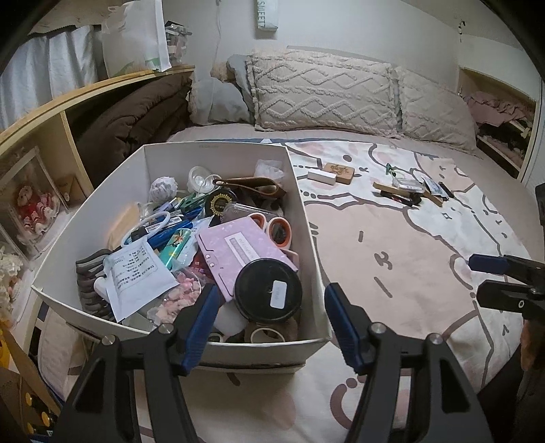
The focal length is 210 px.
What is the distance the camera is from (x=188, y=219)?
27.0 cm

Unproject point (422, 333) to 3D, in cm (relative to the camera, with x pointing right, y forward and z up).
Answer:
(19.8, 19.5, -12.9)

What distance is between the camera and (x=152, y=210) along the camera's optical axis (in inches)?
12.28

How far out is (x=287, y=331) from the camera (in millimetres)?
149

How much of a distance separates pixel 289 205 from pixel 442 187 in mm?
540

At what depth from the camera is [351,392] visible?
0.527 feet

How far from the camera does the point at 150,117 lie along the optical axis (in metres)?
0.492

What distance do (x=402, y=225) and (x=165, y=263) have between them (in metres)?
0.390

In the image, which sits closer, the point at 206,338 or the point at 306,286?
the point at 206,338

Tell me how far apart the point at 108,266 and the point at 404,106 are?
1180mm

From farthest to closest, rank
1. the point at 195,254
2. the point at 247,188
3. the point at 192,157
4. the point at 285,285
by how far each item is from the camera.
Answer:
the point at 192,157, the point at 247,188, the point at 195,254, the point at 285,285

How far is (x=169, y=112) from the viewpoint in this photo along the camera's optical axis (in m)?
0.600

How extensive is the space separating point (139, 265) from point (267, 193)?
0.580 feet

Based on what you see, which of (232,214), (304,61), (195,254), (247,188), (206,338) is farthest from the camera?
(304,61)

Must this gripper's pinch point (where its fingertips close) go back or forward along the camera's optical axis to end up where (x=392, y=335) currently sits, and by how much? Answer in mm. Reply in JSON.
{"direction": "back", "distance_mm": 63}

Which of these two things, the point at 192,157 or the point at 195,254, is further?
the point at 192,157

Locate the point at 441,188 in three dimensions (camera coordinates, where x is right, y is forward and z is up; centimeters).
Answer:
(46.5, 41.5, 12.2)

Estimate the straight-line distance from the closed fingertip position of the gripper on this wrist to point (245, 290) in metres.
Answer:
0.018

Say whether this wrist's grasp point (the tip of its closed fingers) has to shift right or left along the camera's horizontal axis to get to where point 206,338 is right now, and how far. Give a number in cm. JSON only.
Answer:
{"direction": "left", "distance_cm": 3.0}

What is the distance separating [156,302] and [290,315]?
0.108 m

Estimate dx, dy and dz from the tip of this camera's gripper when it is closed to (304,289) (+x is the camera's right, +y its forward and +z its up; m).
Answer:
(0.029, 0.041, -0.012)

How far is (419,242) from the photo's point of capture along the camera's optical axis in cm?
30.8

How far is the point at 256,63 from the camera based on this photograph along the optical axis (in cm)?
63.2

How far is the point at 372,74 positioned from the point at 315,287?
993 mm

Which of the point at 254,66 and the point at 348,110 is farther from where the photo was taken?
the point at 348,110

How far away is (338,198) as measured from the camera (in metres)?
0.409

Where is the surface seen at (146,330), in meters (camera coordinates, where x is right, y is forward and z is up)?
(-0.102, 0.137, -0.079)
